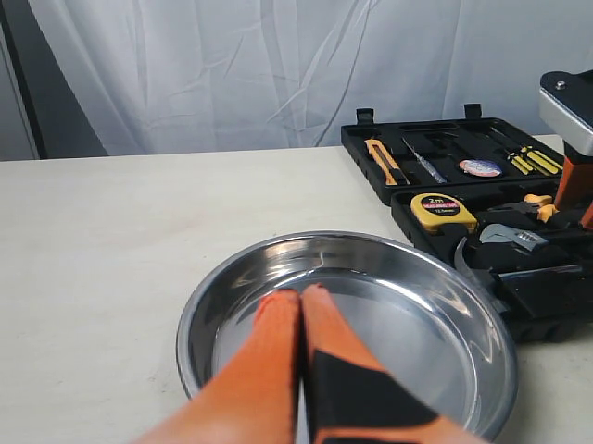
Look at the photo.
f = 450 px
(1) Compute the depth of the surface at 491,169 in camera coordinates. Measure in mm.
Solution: The depth is 613 millimeters.
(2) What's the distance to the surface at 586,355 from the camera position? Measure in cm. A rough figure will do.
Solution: Depth: 38 centimeters.
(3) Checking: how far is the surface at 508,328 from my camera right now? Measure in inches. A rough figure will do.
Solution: 14 inches.
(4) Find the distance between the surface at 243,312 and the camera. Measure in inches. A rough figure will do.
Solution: The surface at 243,312 sits about 15 inches away.
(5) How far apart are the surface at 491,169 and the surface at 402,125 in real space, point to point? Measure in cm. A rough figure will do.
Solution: approx 18 centimeters
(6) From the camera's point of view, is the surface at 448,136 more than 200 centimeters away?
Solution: no
